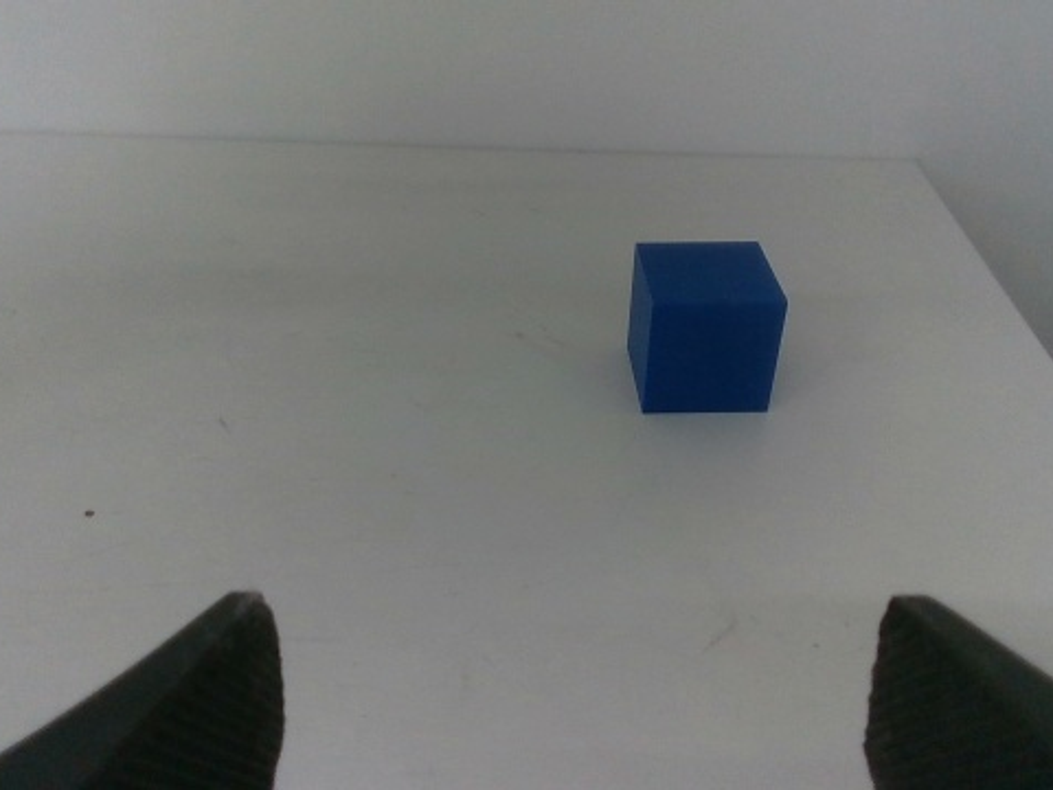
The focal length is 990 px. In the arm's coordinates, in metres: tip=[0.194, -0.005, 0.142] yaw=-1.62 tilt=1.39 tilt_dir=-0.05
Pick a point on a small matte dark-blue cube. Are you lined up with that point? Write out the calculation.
Small matte dark-blue cube: at (707, 292)
Where the gripper would land, going straight down: below the picture
Offset right in the picture ≈ 0.062 m
Offset up in the picture ≈ 0.258 m
Picture right, in the arm's axes = (cos(yaw), sin(yaw)) = (cos(-1.62), sin(-1.62)) = (-0.049, -0.999)
Picture up, in the arm's axes = (-sin(yaw), cos(yaw)) = (0.999, -0.049)
Move = offset right * picture right + offset up * picture up = 0.062 * (-0.049, -0.999) + 0.258 * (0.999, -0.049) = (0.255, -0.075) m
New position = tip + move = (0.194, -0.005) + (0.255, -0.075) = (0.449, -0.080) m
Distance to move = sqrt(0.255^2 + (-0.075)^2) = 0.266 m
Lined up (within 0.02 m)? 0.266 >= 0.02, so no
